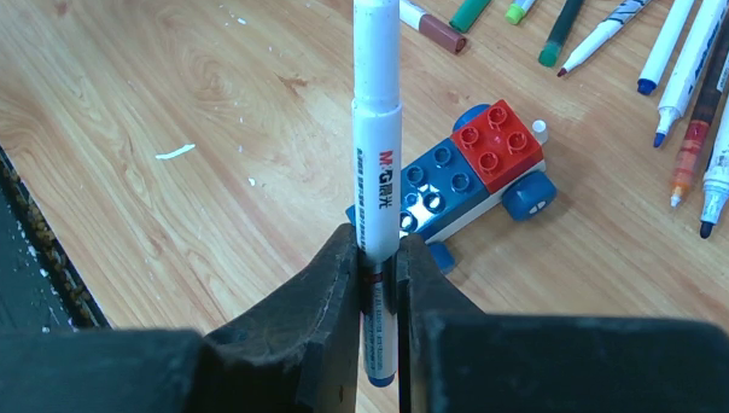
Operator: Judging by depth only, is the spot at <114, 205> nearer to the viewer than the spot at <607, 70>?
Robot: No.
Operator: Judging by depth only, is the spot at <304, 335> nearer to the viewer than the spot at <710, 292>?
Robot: Yes.
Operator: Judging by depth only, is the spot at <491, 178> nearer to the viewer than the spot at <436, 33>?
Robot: Yes.
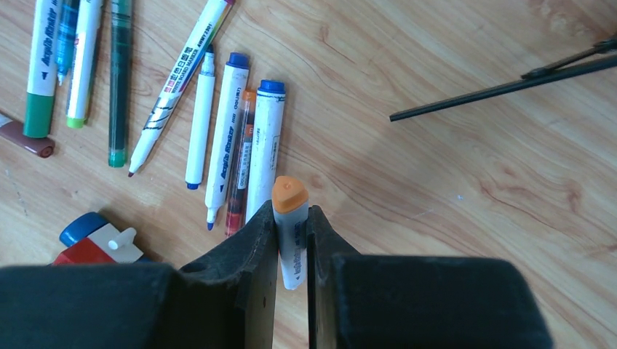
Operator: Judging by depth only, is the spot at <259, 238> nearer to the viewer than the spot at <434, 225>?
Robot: Yes.
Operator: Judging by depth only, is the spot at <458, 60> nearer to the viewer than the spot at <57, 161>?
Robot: Yes.
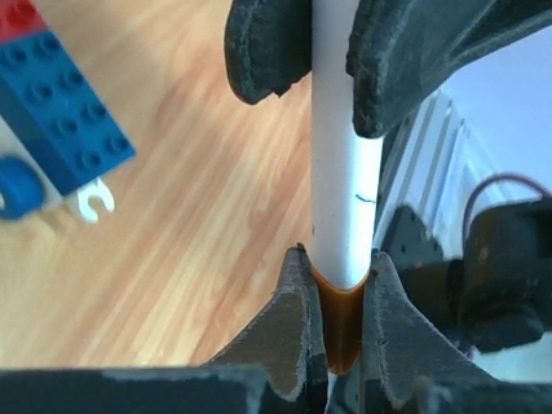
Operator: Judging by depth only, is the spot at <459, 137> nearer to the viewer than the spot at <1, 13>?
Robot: No.
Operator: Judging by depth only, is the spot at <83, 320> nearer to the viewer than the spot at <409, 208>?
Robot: Yes.
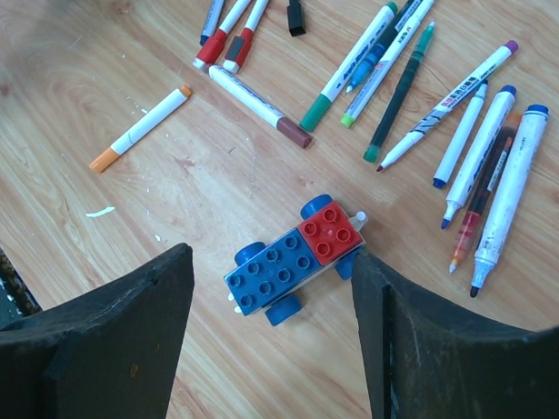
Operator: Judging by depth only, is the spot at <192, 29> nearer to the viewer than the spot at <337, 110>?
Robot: No.
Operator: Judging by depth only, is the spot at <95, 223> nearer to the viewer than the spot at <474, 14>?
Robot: No.
